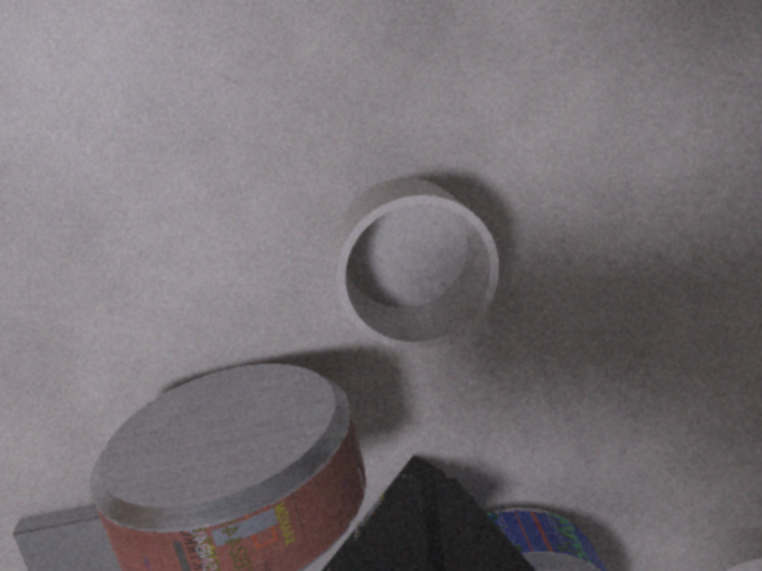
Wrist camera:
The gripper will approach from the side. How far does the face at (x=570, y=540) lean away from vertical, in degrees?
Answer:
1°
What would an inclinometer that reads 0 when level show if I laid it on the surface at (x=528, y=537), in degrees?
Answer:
90°
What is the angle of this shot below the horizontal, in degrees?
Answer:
68°
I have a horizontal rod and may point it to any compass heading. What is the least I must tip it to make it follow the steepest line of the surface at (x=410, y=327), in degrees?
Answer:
87°
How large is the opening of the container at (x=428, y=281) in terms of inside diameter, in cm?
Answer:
4.8 cm
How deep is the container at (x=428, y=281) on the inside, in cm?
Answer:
2.7 cm
